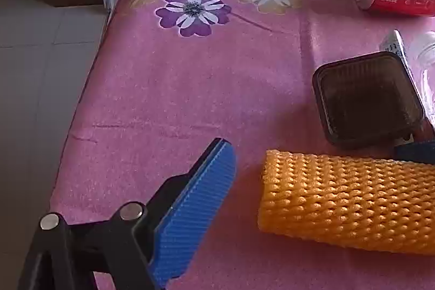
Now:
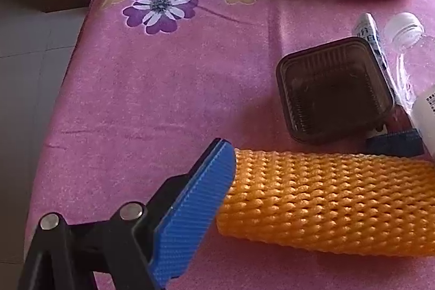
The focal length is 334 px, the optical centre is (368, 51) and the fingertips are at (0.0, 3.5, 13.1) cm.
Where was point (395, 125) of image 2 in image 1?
[421, 135]
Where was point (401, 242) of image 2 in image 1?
[428, 240]
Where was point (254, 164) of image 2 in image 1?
[295, 164]
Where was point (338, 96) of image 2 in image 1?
[368, 105]
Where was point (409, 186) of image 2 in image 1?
out of view
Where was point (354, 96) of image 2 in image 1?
[383, 107]
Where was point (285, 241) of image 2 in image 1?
[324, 237]
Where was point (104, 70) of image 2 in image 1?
[137, 68]
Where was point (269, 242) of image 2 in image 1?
[306, 239]
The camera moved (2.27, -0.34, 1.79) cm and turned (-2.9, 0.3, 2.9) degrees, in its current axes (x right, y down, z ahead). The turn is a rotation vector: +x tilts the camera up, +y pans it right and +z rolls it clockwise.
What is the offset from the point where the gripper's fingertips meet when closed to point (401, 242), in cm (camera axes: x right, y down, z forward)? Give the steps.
In image 1: (428, 240)
Lens distortion: too large to triangulate
Estimated depth ≈ 16.2 cm
Right of the camera ≈ 1.8 cm
Down from the camera ≈ 10.6 cm
From the fingertips = (right, down, depth) − fingertips = (1.8, 10.6, 16.2) − (0.0, 3.5, 13.1) = (1.8, 7.1, 3.1) cm
Between the fingers? no
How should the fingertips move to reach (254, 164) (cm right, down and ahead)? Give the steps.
In image 1: (295, 164)
Lens distortion: too large to triangulate
Estimated depth ≈ 17.0 cm
Right of the camera ≈ -6.3 cm
Down from the camera ≈ 6.3 cm
From the fingertips = (right, down, depth) − fingertips = (-6.3, 6.3, 17.0) − (0.0, 3.5, 13.1) = (-6.3, 2.8, 3.9) cm
Between the fingers? no
